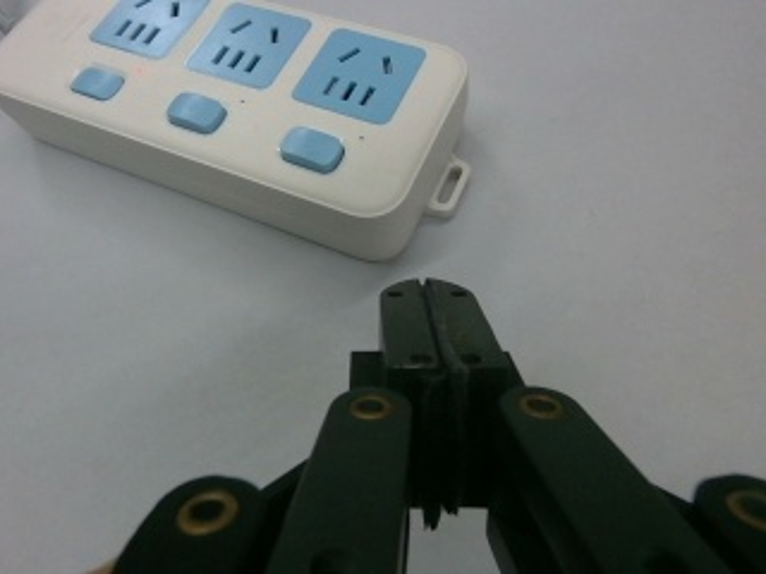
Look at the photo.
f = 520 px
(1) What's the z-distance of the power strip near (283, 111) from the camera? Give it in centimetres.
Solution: The power strip near (283, 111) sits about 16.2 centimetres away.
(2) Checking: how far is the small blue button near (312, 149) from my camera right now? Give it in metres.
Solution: The depth is 0.152 metres.
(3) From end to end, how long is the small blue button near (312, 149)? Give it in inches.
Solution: It's 0.7 inches long.
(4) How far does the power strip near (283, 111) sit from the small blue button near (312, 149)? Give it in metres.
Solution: 0.020 metres or so.
